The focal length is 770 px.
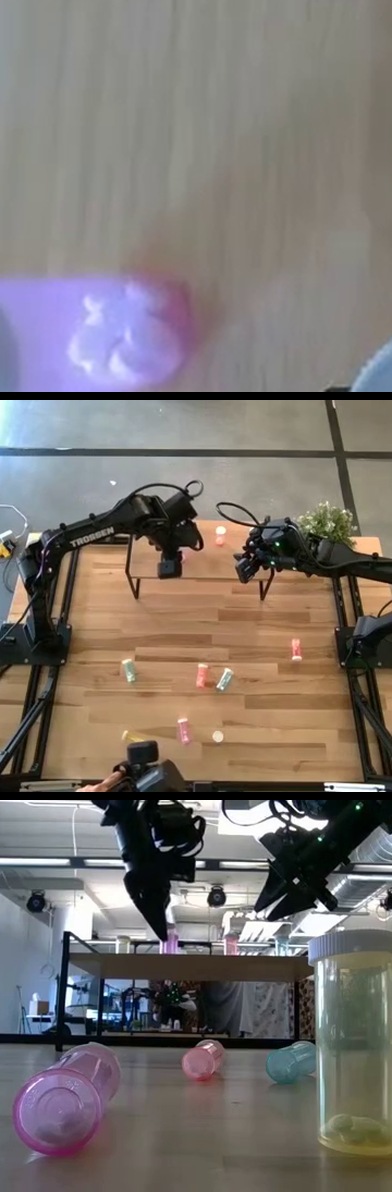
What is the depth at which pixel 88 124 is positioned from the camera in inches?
6.59

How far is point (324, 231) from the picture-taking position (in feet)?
0.476

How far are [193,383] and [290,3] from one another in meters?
0.076

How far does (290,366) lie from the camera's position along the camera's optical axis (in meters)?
0.146

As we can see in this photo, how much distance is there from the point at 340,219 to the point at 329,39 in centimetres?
3.4

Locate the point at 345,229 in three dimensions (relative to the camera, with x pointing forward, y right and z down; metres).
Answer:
(0.143, 0.028, 0.006)

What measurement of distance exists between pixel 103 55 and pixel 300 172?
0.155ft

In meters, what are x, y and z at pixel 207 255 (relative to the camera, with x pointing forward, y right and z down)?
(0.155, 0.003, 0.012)

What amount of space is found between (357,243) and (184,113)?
43 millimetres

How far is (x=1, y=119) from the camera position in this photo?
0.176 meters

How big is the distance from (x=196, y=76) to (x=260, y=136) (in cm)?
1.8

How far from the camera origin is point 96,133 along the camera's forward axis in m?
0.166

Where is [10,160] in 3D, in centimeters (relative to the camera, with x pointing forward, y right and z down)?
(17.4, -3.6, -0.7)

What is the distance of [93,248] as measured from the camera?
16.5cm

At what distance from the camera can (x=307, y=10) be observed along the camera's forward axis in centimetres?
14.9

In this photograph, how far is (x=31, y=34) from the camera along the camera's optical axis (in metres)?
0.174

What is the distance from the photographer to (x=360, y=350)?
141mm
